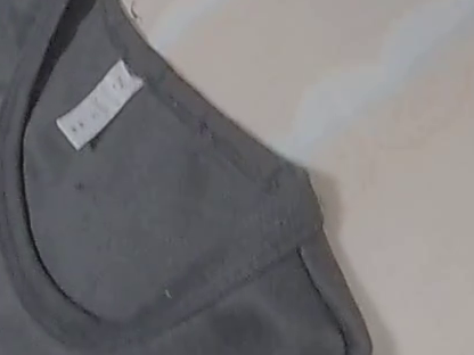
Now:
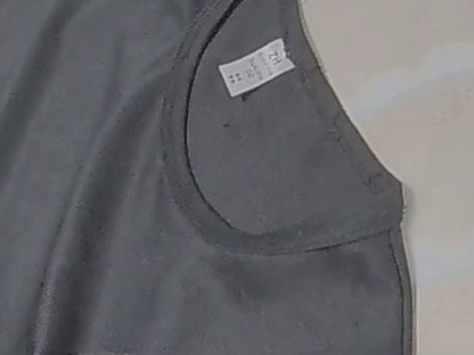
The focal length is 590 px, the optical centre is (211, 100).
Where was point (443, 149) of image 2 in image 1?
[371, 237]
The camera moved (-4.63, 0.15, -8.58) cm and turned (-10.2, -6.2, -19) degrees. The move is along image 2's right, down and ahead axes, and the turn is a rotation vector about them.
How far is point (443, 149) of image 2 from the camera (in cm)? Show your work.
Same point in image 1: (371, 237)
Lens distortion: too large to triangulate
Estimated depth ≈ 21.0 cm
